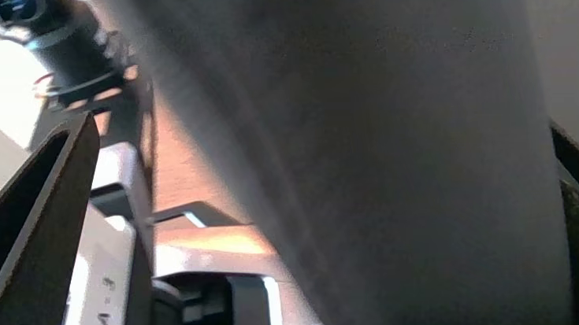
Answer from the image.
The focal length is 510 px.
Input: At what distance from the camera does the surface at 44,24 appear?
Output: It's about 0.449 m away.
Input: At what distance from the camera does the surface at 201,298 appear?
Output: It's about 0.579 m away.
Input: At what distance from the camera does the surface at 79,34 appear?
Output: It's about 0.472 m away.
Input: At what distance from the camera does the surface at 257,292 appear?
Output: It's about 0.586 m away.
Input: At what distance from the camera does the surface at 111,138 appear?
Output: It's about 0.464 m away.
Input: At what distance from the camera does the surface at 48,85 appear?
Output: It's about 0.517 m away.
